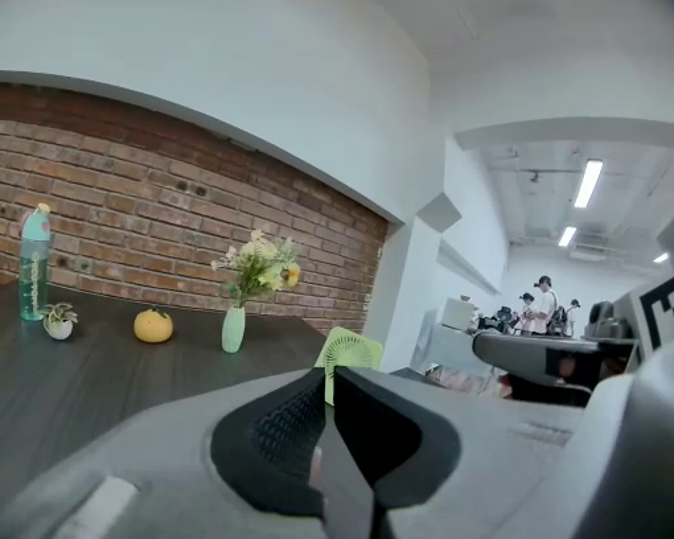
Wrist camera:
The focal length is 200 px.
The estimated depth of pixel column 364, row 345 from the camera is 42.4 centimeters.
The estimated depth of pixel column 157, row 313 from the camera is 39.4 centimeters.
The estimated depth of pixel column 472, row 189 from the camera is 202.0 centimeters.
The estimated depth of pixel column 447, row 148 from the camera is 106.9 centimeters.
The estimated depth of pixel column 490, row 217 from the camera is 274.9 centimeters.
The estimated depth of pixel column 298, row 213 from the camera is 89.8 centimeters.
